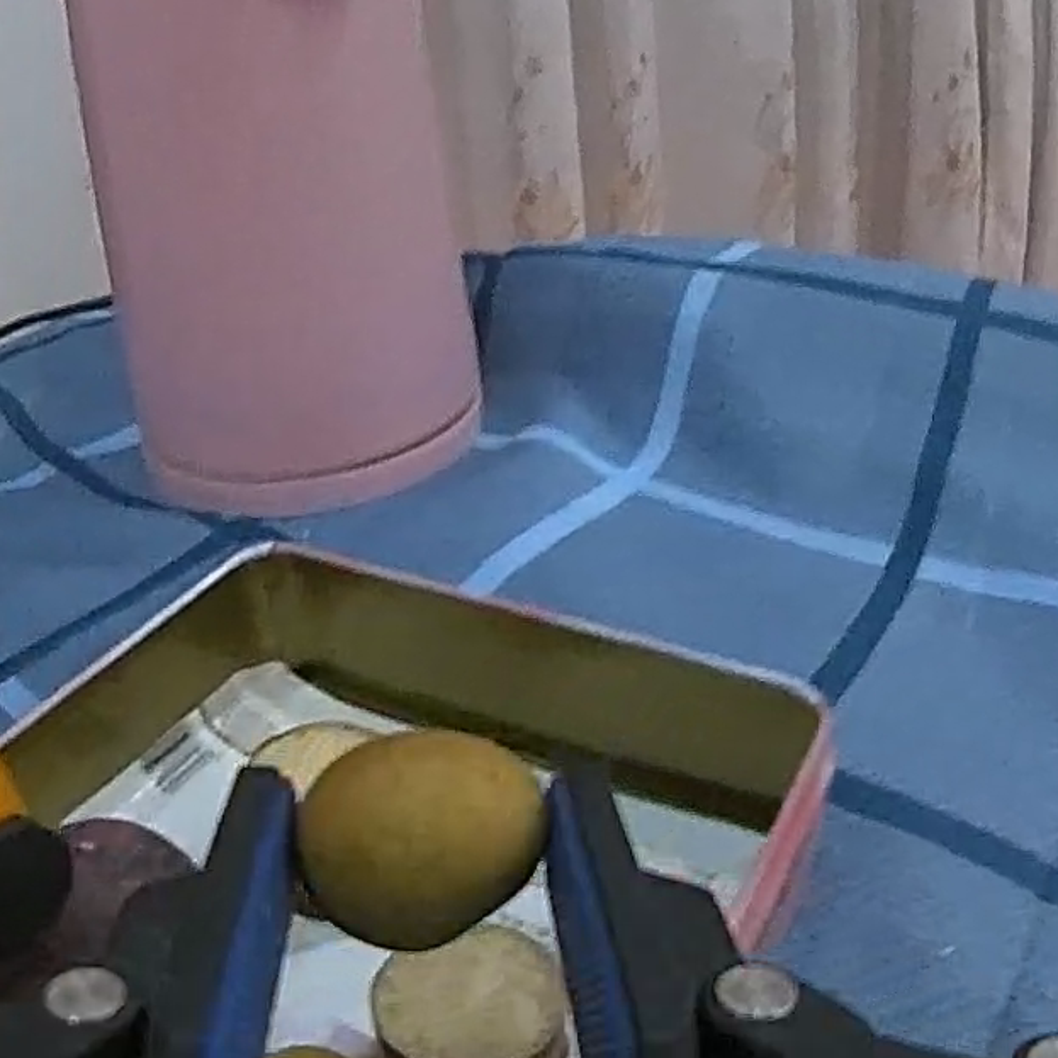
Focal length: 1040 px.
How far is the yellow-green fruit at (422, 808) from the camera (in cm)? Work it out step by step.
True size ≈ 2.5 cm
Edges: (422, 729), (422, 951)
Size in pixels = 951 - 729 = 222 px
Distance from the camera = focal length * true size / size in pixels = 1040 * 2.5 / 222 = 11.7 cm
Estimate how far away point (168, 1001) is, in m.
0.079
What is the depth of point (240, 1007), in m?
0.084
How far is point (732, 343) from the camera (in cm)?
36.8
